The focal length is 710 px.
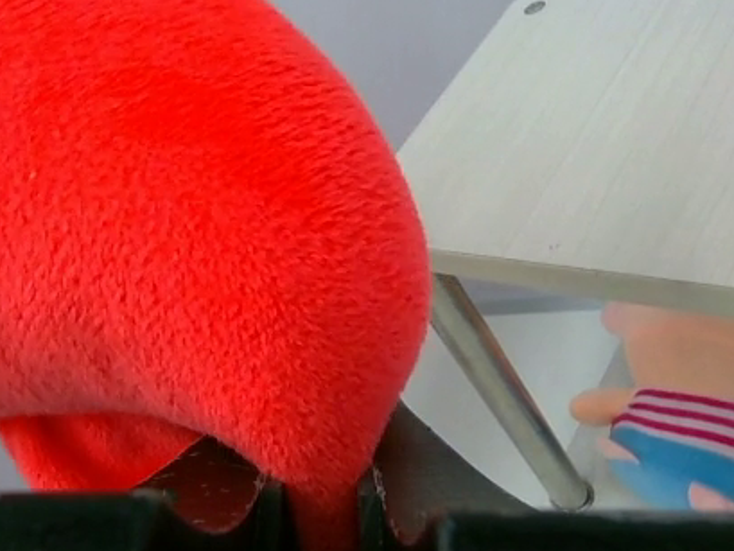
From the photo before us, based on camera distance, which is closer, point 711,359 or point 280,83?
point 280,83

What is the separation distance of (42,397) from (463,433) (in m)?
0.596

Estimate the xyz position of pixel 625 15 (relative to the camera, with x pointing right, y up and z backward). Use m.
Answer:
(0.124, 0.125, -0.339)

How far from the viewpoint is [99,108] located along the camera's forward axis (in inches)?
3.14

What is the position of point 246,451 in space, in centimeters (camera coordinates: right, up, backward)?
(-1.5, -2.1, -8.5)

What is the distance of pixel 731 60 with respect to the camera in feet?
0.913

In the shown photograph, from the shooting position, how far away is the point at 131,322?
8.2cm

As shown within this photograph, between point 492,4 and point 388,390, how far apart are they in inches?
18.79

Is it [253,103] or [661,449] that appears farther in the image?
[661,449]

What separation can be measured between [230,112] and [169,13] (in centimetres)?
1.4

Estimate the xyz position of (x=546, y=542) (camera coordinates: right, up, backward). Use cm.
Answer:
(0.8, -1.3, -3.4)

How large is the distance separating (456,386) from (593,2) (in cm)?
42.1

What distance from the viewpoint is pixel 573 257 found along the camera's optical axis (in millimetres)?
249

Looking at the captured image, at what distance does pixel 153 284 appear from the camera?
80 mm

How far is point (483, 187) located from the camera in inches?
11.88

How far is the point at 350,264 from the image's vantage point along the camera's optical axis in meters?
0.083

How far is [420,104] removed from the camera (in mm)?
600

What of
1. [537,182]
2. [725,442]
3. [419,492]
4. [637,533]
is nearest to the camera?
[637,533]

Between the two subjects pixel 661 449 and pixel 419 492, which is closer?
pixel 419 492

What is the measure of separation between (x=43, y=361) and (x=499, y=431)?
0.590m

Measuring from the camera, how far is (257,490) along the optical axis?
7.5 centimetres

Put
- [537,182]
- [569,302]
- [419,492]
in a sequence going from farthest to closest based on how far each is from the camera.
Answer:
[569,302], [537,182], [419,492]
